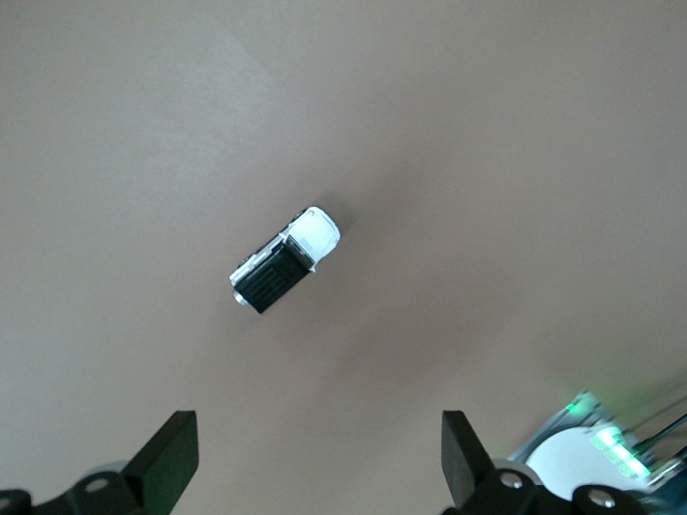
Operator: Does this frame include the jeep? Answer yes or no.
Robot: Yes.
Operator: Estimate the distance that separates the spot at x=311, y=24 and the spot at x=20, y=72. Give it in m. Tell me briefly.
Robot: Roughly 0.276 m in a straight line.
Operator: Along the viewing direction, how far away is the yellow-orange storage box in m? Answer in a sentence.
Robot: No yellow-orange storage box in view, so I can't say.
